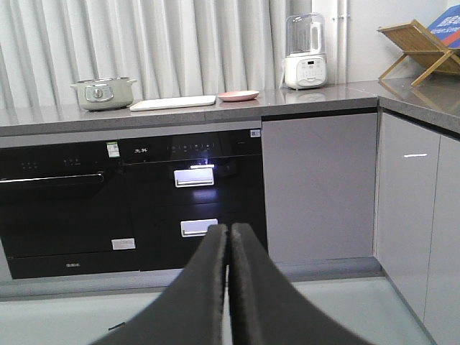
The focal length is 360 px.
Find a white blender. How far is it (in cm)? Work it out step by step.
Location: (305, 51)
Endpoints: (285, 52), (325, 50)
Size in pixels = √((325 - 285)² + (52 - 50)²) = 40 px
True size ≈ 22.3 cm
Depth = focal length × true size / size in pixels = 360 × 22.3 / 40 = 200.7 cm
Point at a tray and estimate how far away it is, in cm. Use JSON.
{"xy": [174, 103], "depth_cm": 164.9}
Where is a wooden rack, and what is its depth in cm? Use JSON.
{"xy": [420, 44], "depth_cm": 161.7}
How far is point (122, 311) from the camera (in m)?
1.575
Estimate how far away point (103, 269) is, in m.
1.661
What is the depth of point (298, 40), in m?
1.903
